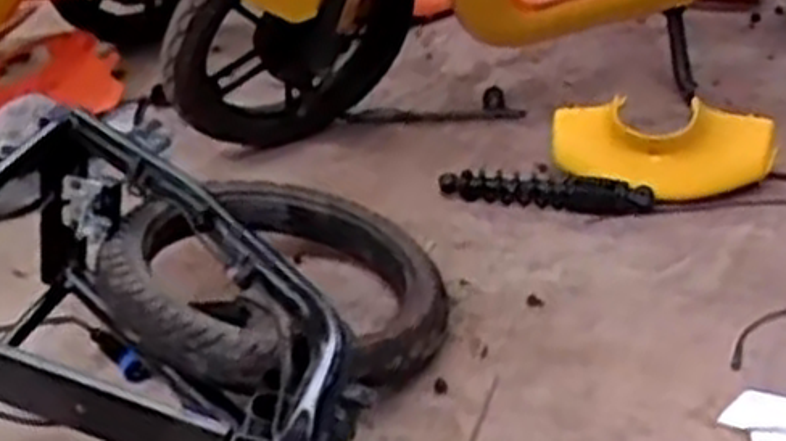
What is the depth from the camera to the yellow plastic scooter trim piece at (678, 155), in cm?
149.3
